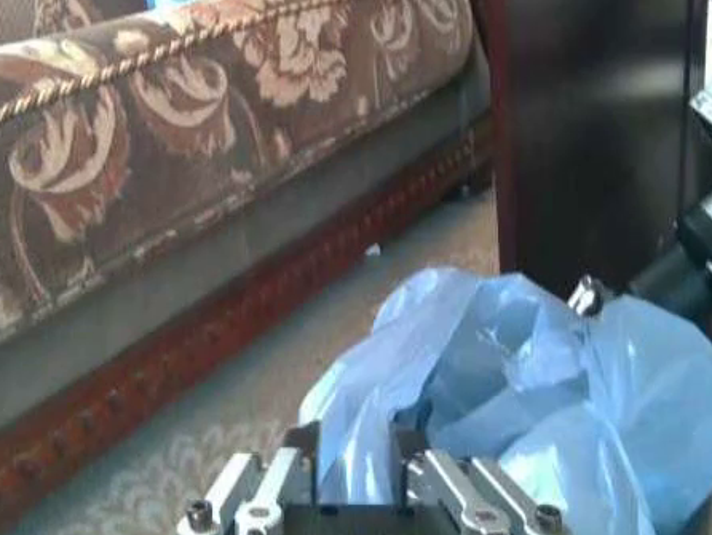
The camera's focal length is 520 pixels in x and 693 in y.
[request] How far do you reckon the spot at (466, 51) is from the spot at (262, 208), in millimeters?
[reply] The distance from the spot at (466, 51) to the spot at (262, 208) is 568 mm.
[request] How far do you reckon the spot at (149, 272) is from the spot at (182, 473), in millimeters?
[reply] The distance from the spot at (149, 272) to the spot at (182, 473) is 229 mm.
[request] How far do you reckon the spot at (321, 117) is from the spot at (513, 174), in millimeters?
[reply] The distance from the spot at (321, 117) to the spot at (513, 174) is 298 mm.
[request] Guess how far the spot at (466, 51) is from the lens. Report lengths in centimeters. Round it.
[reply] The spot at (466, 51) lies at roughly 115 cm from the camera.
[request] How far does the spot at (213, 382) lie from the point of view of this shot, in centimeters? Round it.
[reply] The range from the camera to the spot at (213, 382) is 93 cm.
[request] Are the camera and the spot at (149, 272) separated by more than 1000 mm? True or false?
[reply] False.
